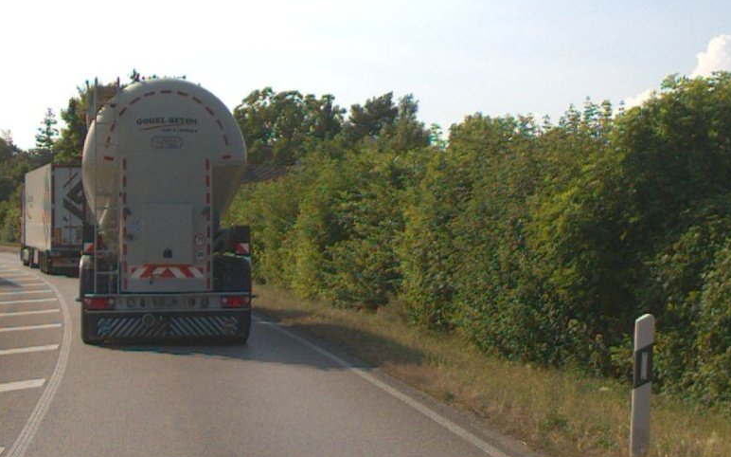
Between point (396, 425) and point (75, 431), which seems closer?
point (75, 431)

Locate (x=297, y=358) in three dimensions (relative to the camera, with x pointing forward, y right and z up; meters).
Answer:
(19.84, -0.88, -1.61)

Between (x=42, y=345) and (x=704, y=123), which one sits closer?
(x=704, y=123)

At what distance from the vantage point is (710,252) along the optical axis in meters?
16.6

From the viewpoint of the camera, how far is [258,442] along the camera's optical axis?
38.7 ft

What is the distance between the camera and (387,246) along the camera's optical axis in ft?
105

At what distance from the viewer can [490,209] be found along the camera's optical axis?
866 inches

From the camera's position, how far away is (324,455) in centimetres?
1111

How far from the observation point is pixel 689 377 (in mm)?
16312

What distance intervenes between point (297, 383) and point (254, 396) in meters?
1.33

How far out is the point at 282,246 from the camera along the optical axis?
4260 cm

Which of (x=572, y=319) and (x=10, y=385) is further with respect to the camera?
(x=572, y=319)

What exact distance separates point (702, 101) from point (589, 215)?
1.77m

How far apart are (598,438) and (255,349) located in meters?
10.5

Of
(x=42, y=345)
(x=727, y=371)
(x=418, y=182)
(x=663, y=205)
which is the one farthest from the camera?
(x=418, y=182)

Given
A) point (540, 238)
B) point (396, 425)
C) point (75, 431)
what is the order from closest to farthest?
point (75, 431)
point (396, 425)
point (540, 238)

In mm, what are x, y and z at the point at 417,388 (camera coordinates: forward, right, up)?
(16255, 541, -1615)

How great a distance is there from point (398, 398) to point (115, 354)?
6207mm

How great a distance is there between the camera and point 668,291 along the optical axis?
16872mm

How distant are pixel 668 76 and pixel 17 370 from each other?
27.4 ft

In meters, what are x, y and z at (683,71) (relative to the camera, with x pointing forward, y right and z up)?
(18.06, 3.68, 1.74)

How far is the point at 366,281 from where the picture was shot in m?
33.1

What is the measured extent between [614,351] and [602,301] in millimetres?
565
